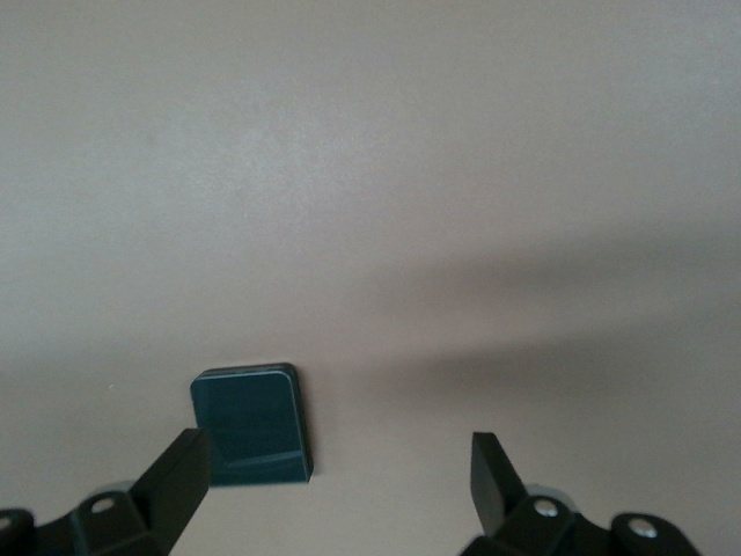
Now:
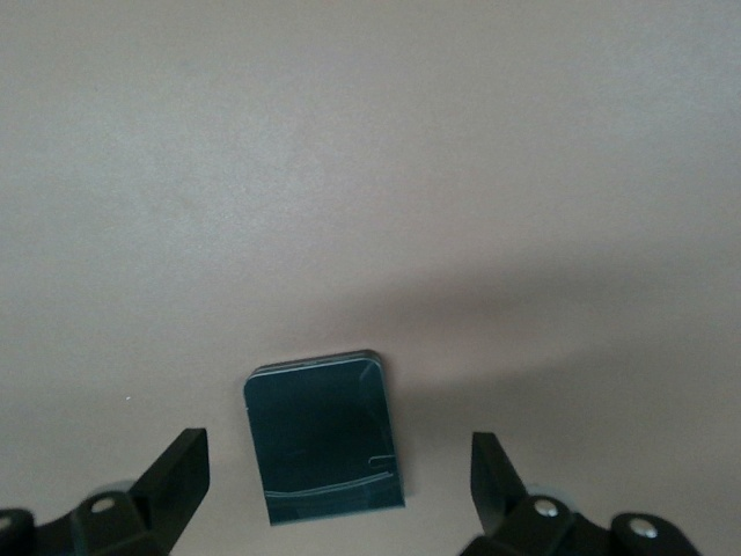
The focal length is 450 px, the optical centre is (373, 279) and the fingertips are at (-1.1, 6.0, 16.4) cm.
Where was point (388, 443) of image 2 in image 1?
[295, 435]
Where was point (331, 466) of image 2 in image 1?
[253, 448]
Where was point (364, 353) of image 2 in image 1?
[281, 366]
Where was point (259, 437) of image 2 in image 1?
[204, 424]
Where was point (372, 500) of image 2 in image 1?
[281, 474]
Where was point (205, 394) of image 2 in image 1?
[167, 387]
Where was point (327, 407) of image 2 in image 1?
[251, 405]
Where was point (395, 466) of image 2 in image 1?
[302, 452]
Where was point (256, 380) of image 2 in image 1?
[200, 382]
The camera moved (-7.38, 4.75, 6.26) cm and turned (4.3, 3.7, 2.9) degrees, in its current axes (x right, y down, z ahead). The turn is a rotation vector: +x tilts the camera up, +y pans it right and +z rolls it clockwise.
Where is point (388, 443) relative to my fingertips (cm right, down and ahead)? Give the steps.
Match in image 1: (295, 435)
Lens distortion: small
Without the rotation = (295, 435) rotated by (-4.3, -3.7, -2.9) degrees = (271, 481)
Shift in x = 271 - 388 = -117 px
Pixels from centre = 271 - 373 = -102 px
Depth = (focal length · move right - pixels from centre · move ahead) / shift = (450 · (-7.38) - (-102) · 6.26) / (-117) = (-3321 - (-638.52)) / (-117) = -2682.48 / (-117) = 22.9 cm
Right of the camera = (x - centre x) · depth / focal length = (388 - 373) · 22.9 / 450 = 0.8 cm
Down from the camera = (y - centre y) · depth / focal length = (443 - 279) · 22.9 / 450 = 8.3 cm
From the fingertips = (right, down, depth) - fingertips = (0.8, 8.3, 22.9) - (-1.1, 6.0, 16.4) = (1.9, 2.3, 6.5) cm
Between the fingers? no
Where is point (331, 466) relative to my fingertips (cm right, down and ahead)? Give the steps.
Match in image 1: (253, 448)
Lens distortion: small
Without the rotation = (253, 448) rotated by (-4.3, -3.7, -2.9) degrees = (227, 499)
Shift in x = 227 - 331 = -104 px
Pixels from centre = 227 - 373 = -146 px
Depth = (focal length · move right - pixels from centre · move ahead) / shift = (450 · (-7.38) - (-146) · 6.26) / (-104) = (-3321 - (-913.96)) / (-104) = -2407.04 / (-104) = 23.1 cm
Right of the camera = (x - centre x) · depth / focal length = (331 - 373) · 23.1 / 450 = -2.2 cm
Down from the camera = (y - centre y) · depth / focal length = (466 - 279) · 23.1 / 450 = 9.6 cm
From the fingertips = (right, down, depth) - fingertips = (-2.2, 9.6, 23.1) - (-1.1, 6.0, 16.4) = (-1.1, 3.6, 6.7) cm
Between the fingers? no
